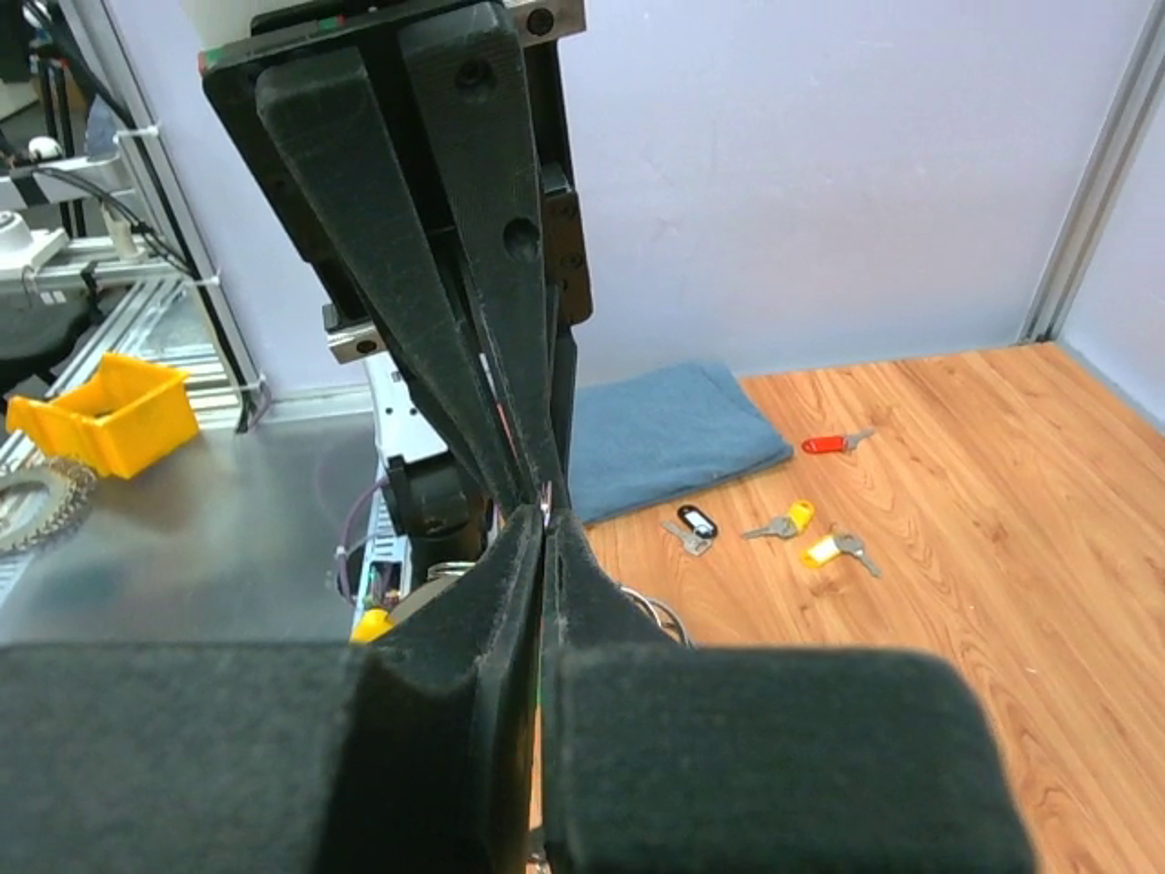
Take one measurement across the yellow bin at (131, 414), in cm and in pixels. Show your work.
Actual size ≈ 17.9 cm
Opposite edges: (45, 451), (183, 384)
Size in pixels = sqrt((183 - 45)^2 + (451 - 384)^2) = 153 px
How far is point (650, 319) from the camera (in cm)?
87.7
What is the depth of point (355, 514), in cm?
72.3
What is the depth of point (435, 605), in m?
0.09
